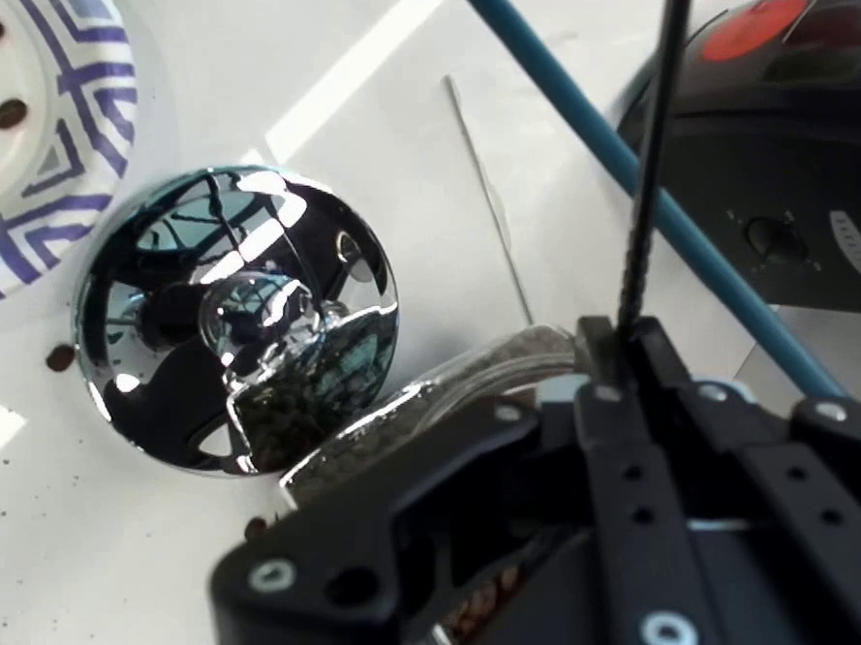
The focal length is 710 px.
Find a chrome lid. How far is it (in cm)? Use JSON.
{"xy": [236, 299], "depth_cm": 28.5}
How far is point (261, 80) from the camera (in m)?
0.294
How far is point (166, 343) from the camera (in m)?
0.272
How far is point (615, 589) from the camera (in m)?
0.074
